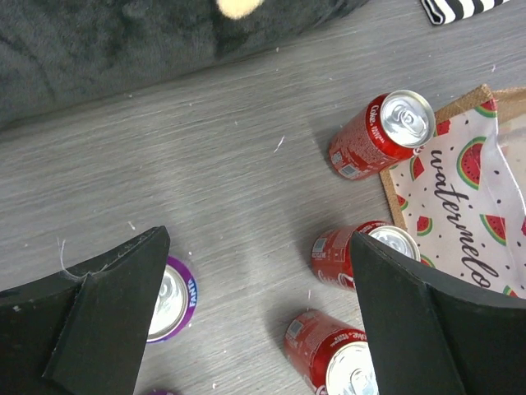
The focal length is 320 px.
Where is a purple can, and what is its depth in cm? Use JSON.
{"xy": [176, 302], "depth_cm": 22.5}
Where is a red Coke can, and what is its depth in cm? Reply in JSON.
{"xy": [331, 262], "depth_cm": 29.3}
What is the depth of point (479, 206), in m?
0.279
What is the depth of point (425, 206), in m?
0.345
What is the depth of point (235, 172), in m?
0.364
